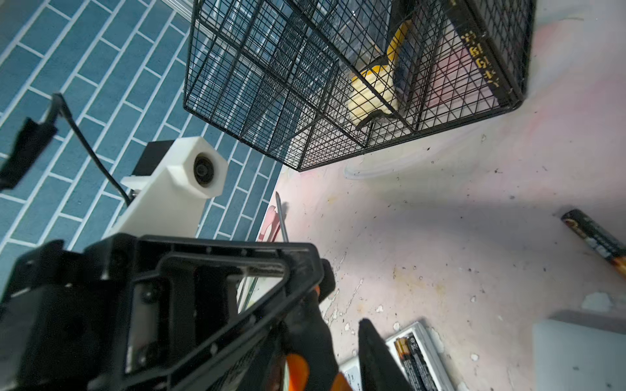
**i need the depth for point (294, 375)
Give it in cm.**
7.0 centimeters

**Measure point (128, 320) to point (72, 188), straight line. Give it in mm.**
575 millimeters

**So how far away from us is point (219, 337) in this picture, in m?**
0.077 meters

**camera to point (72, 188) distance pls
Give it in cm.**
44.5 centimeters

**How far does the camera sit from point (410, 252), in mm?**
223 millimeters

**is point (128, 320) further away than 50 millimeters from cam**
Yes

